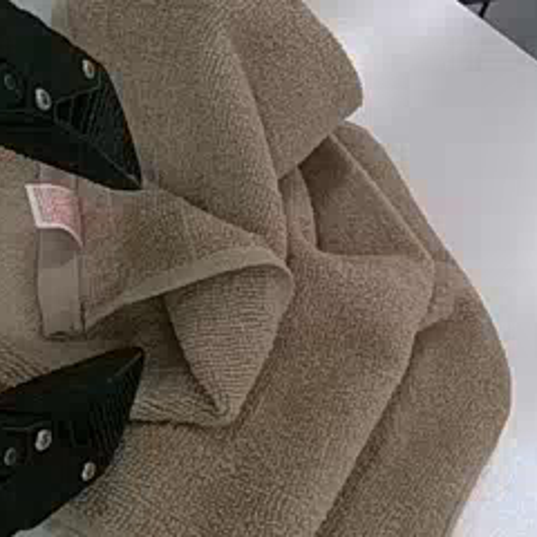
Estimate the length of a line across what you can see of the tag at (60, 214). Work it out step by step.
Real size ≈ 1.8 cm
Opposite edges: (35, 217), (79, 213)
Size in the image = √((79 − 35)² + (217 − 213)²) = 44 px
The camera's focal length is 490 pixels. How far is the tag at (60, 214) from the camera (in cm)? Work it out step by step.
Depth = focal length × real size ÷ size in the image = 490 × 1.8 ÷ 44 = 20.0 cm
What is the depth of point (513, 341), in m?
0.311
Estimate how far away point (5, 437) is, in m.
0.118
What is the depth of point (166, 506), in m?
0.163
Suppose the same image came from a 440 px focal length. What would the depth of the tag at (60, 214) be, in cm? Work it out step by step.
Depth = focal length × real size ÷ size in the image = 440 × 1.8 ÷ 44 = 18.0 cm
